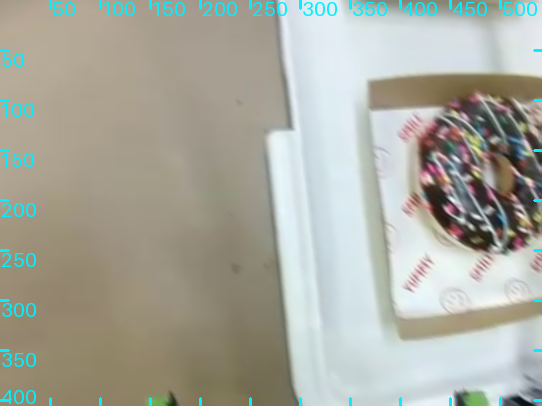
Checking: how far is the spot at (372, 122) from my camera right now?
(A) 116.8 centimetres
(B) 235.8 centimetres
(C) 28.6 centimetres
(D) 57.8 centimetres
C
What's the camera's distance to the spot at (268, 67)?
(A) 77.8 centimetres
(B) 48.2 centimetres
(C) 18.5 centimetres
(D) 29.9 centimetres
D
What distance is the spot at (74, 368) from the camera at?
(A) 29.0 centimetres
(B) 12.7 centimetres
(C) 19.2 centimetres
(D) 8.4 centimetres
A
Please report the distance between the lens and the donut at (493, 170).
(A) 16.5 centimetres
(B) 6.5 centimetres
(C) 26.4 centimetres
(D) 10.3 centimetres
C
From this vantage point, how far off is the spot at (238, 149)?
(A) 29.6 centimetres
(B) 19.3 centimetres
A
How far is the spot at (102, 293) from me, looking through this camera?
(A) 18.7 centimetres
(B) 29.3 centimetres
B
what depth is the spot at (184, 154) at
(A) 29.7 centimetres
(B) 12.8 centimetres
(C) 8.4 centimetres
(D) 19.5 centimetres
A
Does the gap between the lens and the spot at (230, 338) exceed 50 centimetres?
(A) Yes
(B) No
B
